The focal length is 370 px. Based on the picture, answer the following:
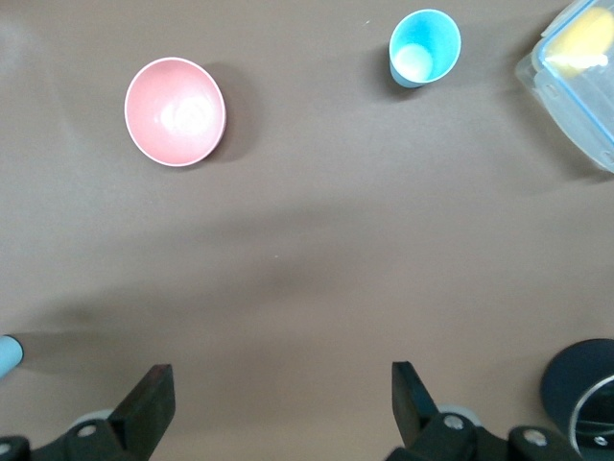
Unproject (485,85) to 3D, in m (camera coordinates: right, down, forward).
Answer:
(0.230, -0.190, 0.479)

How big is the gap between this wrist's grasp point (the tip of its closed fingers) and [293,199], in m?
0.38

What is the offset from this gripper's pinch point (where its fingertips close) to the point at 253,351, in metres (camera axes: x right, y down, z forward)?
(-0.076, 0.127, 0.417)

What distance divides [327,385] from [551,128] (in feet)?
1.58

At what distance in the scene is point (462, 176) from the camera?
19.76 inches

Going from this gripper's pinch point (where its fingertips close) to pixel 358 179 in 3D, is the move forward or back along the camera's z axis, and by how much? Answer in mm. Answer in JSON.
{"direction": "forward", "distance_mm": 353}

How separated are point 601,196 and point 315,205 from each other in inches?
15.03

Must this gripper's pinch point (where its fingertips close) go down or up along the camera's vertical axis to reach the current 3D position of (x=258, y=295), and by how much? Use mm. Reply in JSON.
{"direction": "down", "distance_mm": 36}

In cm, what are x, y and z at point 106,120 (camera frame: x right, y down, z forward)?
(-29.7, -16.3, 53.9)

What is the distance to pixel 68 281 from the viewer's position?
1.944 feet

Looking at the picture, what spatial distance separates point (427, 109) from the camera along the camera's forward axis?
492 mm

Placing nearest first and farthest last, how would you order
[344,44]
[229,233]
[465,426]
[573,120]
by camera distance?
[465,426] < [573,120] < [344,44] < [229,233]

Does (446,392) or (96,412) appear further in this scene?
(96,412)

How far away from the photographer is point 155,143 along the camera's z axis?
0.51 m

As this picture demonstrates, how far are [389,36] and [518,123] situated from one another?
8.01 inches

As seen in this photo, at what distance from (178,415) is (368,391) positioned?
1.048 ft

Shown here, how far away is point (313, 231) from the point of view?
1.762 feet

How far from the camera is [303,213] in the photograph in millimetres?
534

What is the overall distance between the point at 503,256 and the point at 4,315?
793 millimetres

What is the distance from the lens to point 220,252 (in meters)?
0.56

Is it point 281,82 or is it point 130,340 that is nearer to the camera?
point 281,82

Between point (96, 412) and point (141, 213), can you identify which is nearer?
point (141, 213)

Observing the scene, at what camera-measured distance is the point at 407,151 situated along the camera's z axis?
1.653ft

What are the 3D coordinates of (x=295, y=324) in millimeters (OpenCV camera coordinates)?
(-22, 140, 566)

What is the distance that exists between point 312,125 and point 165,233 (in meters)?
0.27

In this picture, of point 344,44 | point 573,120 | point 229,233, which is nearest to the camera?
point 573,120

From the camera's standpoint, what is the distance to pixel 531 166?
1.610 feet
